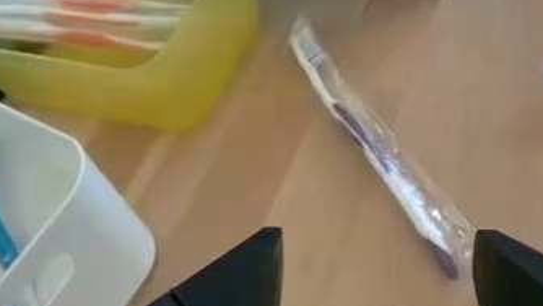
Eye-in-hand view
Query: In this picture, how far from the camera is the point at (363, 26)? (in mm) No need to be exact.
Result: ~341 mm
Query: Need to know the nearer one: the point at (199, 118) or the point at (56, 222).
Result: The point at (56, 222)
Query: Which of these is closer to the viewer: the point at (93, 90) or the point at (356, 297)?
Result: The point at (356, 297)
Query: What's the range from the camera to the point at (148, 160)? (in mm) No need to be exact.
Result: ~330 mm
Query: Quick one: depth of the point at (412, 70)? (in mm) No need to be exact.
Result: ~308 mm
